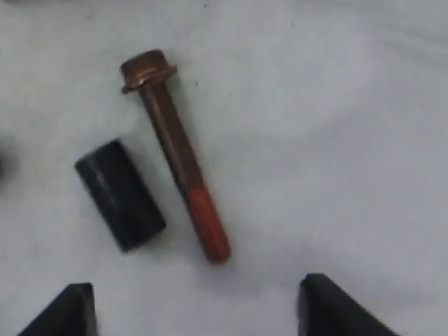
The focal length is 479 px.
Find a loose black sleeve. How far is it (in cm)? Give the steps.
Position in the image: (120, 195)
Endpoints: (94, 149), (146, 241)
Span in pixels = √((146 − 94)² + (241 − 149)²) = 106 px
Physical span ≈ 3.4 cm
Depth = focal length × physical span / span in pixels = 479 × 3.4 / 106 = 15.4 cm
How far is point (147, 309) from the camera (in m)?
0.176
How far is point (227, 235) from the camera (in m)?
0.174
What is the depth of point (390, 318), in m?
0.178
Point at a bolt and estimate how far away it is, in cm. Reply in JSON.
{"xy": [176, 152], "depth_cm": 16.1}
